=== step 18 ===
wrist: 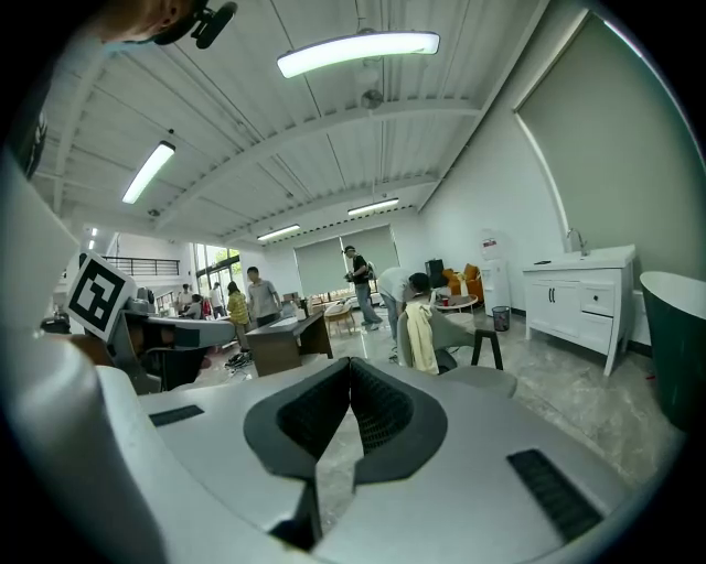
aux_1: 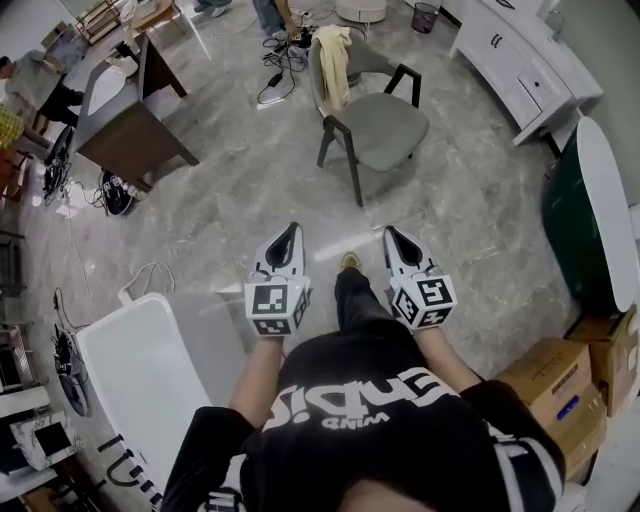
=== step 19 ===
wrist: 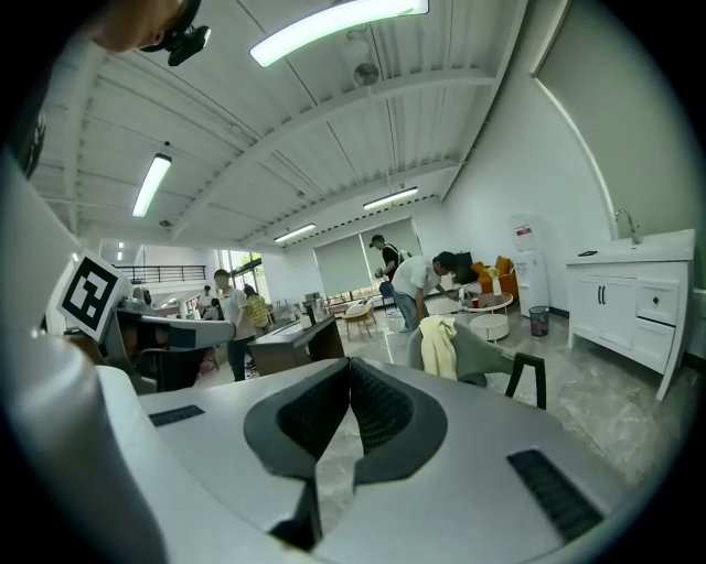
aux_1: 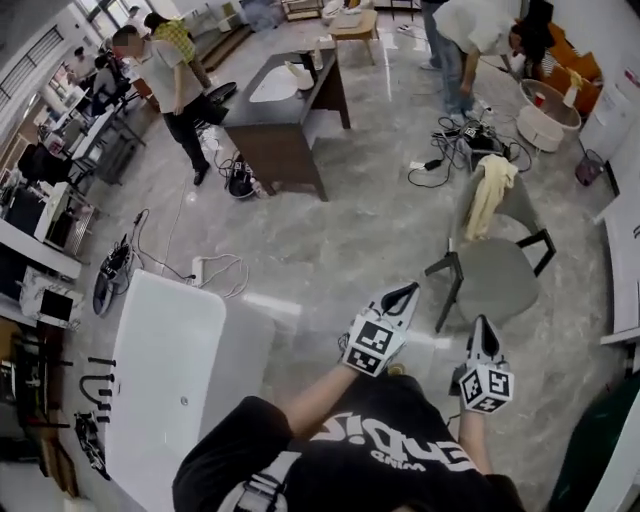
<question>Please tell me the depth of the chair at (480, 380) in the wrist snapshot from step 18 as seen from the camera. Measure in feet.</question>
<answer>approximately 1.9ft</answer>
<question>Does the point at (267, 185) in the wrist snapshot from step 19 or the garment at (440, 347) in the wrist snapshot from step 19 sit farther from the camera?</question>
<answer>the point at (267, 185) in the wrist snapshot from step 19</answer>
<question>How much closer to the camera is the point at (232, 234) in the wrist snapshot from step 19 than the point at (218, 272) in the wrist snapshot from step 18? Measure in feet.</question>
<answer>3.9ft</answer>
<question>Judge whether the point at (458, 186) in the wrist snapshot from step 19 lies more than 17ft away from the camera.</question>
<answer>nope</answer>
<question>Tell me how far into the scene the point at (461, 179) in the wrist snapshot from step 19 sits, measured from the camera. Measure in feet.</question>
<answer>approximately 9.1ft</answer>
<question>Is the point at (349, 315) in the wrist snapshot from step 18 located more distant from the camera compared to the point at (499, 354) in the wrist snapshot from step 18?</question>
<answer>yep</answer>
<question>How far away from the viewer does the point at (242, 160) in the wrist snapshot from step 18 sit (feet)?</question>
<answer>approximately 4.9ft</answer>
